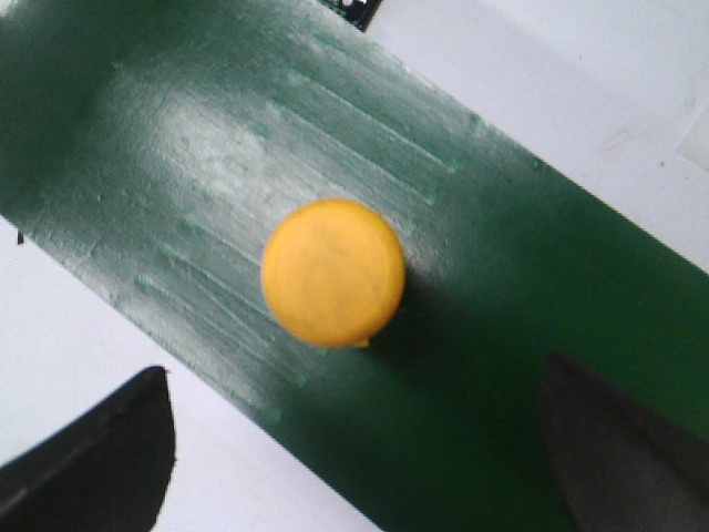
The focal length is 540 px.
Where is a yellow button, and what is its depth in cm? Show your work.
Position in the image: (334, 270)
Opposite edges: (333, 198), (333, 346)
Span in the image = 346 − 198 = 148 px
Physical span ≈ 3.8 cm
Distance = focal length × physical span ÷ span in the image = 540 × 3.8 ÷ 148 = 13.9 cm
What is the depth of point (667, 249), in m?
0.206
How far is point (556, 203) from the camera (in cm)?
21.1
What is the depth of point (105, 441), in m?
0.086
